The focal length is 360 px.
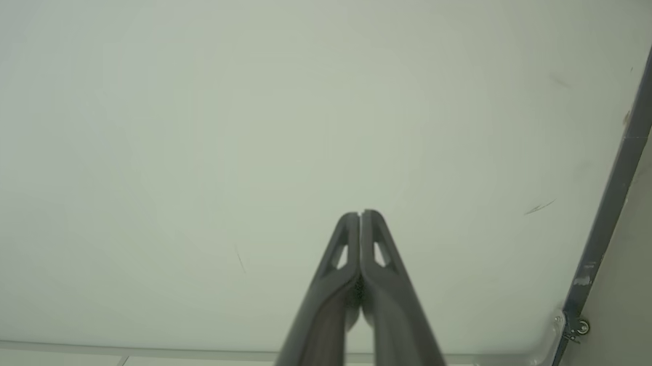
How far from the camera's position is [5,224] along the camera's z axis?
896 millimetres

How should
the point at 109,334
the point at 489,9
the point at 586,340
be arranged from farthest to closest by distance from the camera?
the point at 109,334 > the point at 586,340 > the point at 489,9

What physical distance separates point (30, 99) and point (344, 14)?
62.7cm

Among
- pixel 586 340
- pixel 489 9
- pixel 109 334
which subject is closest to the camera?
pixel 489 9

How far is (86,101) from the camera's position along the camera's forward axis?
740 millimetres

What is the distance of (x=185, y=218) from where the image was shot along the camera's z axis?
84.6cm

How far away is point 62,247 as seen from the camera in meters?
0.917

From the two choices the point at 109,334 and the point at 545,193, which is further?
the point at 109,334

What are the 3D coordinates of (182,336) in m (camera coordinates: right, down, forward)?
(-0.427, 0.455, 1.030)

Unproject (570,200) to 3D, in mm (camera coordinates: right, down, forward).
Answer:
(530, 36, 752)

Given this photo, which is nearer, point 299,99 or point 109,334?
point 299,99

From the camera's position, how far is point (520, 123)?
2.277ft

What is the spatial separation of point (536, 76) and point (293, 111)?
0.447m

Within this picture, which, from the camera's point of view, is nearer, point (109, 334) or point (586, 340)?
point (586, 340)

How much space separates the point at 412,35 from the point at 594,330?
32.14 inches

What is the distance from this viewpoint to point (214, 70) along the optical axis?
2.283 ft

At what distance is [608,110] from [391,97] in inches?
16.12

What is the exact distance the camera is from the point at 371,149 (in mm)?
745

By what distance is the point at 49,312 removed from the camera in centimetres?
104.1

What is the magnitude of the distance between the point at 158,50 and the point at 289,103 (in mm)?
242

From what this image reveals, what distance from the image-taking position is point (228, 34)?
66.7cm

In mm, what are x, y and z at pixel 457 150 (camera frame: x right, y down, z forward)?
(265, -65, 728)

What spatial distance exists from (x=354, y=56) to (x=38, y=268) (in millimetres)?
978
